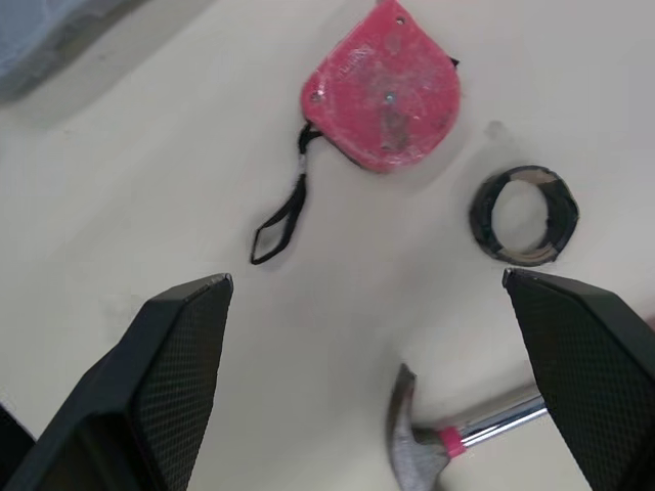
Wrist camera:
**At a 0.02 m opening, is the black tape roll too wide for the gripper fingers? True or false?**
true

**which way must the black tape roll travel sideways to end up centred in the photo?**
left

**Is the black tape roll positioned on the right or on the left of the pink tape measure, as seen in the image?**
right

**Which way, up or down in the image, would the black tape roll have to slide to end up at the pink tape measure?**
up

